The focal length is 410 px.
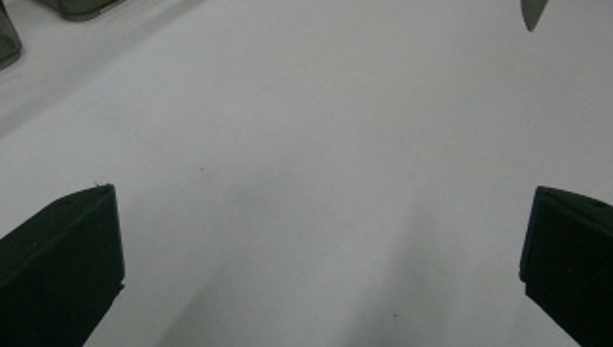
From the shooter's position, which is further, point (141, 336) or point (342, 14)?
point (342, 14)

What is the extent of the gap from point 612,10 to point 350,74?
20.1 cm

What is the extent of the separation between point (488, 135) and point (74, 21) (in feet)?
0.646

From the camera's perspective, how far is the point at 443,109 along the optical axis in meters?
0.190

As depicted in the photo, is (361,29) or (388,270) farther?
(361,29)

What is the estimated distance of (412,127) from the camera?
17.9 centimetres

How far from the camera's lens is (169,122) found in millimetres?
160

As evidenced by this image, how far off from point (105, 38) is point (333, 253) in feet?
0.469

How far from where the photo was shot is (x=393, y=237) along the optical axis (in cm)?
14.5

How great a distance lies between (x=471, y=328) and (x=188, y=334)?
0.085 m

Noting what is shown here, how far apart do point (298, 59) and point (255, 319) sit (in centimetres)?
12.3

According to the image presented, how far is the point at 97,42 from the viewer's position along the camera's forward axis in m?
0.182

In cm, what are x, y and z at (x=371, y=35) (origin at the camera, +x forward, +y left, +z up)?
(21.7, -3.3, 7.2)

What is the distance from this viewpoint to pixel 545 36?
0.241 m

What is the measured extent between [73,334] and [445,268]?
0.372 ft

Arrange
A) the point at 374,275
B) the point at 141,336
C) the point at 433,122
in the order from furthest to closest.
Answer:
the point at 433,122
the point at 374,275
the point at 141,336

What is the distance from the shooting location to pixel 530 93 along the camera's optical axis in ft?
0.676

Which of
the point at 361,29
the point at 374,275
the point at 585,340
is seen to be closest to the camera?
the point at 585,340

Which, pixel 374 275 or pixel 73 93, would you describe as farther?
pixel 73 93

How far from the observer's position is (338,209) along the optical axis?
5.84 inches

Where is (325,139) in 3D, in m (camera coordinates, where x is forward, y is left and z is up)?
(0.167, -0.007, 0.014)

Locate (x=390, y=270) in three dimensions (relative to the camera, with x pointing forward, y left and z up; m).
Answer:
(0.137, -0.027, -0.032)

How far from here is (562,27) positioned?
25.1 cm
